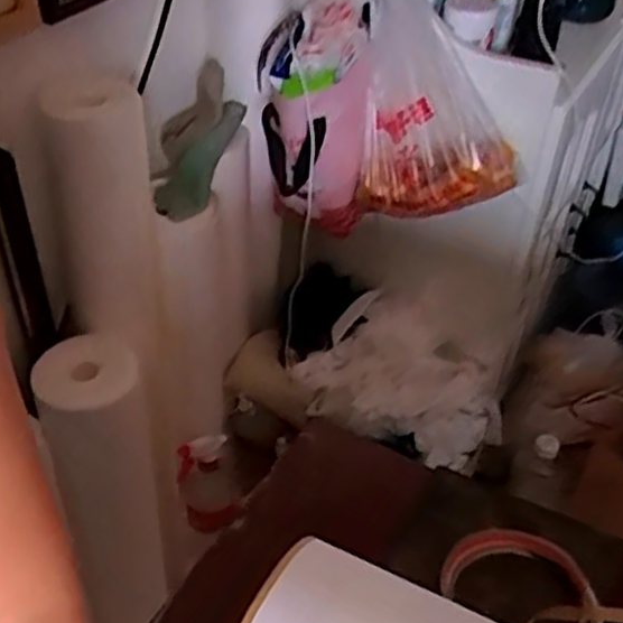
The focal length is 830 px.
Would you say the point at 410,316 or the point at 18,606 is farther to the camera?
the point at 410,316

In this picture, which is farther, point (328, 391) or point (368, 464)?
point (328, 391)

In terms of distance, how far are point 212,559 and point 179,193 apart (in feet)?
2.31

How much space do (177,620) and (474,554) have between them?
0.18m

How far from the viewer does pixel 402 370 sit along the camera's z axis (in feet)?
4.36

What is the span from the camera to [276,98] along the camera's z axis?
1.11m

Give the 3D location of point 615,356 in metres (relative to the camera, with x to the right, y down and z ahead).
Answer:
(0.506, 0.078, 1.427)

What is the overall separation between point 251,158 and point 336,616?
3.299 feet

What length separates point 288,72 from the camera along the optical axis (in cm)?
108.5

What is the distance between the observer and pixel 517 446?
4.855 feet

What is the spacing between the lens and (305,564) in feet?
1.20

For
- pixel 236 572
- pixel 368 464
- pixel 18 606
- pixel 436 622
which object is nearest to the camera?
pixel 18 606

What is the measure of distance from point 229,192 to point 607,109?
1.04 metres

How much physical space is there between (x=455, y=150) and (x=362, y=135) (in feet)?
0.46

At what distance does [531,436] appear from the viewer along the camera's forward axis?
4.952 feet

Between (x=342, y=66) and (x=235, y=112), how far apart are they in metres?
0.17

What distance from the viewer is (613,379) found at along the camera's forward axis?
4.695ft

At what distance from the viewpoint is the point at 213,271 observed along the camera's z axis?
4.251 ft

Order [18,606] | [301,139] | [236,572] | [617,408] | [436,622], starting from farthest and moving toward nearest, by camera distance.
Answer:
[617,408] → [301,139] → [236,572] → [436,622] → [18,606]

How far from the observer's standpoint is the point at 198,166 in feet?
3.68

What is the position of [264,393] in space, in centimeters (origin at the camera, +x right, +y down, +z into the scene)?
(-7.8, 13.8, 137.3)

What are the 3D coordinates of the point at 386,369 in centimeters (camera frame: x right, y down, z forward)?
(12.0, 9.5, 135.4)

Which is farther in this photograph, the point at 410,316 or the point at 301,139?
the point at 410,316
